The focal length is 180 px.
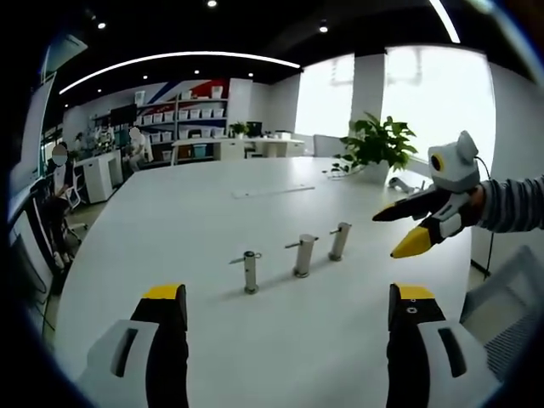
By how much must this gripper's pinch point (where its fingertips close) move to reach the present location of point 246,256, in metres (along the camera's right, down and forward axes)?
(-0.044, -0.005, 0.078)

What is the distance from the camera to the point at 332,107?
3.398m

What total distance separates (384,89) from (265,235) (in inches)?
122.83

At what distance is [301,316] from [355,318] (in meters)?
0.071

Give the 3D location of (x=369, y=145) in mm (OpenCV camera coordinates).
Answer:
(426, -310, 780)

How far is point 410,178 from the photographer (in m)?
1.204

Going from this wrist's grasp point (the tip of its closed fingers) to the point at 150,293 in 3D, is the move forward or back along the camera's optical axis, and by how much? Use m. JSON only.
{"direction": "back", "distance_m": 0.040}

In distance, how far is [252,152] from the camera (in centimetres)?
406.7

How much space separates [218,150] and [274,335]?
3.241 m

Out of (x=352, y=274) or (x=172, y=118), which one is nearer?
(x=352, y=274)

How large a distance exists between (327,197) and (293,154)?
318.2 centimetres

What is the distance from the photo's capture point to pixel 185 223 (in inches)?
13.96

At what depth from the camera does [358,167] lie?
86.0cm

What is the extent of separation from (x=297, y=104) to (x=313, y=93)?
2.104 feet

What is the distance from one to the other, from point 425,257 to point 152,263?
0.534 meters

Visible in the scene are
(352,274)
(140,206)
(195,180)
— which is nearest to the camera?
(352,274)

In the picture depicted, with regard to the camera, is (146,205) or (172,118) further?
(172,118)

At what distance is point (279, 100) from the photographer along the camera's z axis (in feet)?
16.497

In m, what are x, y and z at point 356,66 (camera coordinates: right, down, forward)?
(1.371, -2.647, 2.374)

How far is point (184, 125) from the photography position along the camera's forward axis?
4.089m

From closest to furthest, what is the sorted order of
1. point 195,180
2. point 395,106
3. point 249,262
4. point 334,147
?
point 249,262
point 195,180
point 334,147
point 395,106

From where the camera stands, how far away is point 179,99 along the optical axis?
3828 millimetres

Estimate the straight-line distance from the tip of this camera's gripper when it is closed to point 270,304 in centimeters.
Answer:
10.8

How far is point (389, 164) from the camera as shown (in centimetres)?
74.5

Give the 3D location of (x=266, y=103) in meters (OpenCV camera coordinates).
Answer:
(-0.575, -3.629, 5.443)

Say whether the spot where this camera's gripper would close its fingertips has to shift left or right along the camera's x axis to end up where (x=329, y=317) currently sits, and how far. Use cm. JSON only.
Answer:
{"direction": "right", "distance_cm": 5.3}

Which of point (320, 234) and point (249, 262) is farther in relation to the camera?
point (320, 234)
